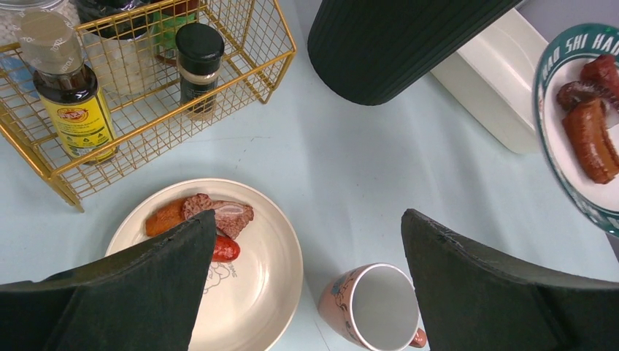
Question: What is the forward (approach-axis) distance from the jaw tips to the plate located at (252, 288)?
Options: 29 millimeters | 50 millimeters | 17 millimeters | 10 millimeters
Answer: 50 millimeters

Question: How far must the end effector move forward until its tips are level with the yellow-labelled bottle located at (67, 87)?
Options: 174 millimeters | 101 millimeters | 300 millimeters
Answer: 101 millimeters

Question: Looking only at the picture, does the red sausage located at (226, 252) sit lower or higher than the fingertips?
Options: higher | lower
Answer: lower

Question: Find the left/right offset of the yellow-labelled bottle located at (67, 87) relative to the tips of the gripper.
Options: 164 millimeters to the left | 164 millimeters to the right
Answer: 164 millimeters to the left

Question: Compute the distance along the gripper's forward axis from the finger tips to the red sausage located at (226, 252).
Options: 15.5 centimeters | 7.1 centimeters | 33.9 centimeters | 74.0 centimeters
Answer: 7.1 centimeters

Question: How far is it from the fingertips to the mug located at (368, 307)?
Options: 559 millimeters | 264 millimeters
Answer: 264 millimeters

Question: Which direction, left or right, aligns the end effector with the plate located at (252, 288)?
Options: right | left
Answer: left

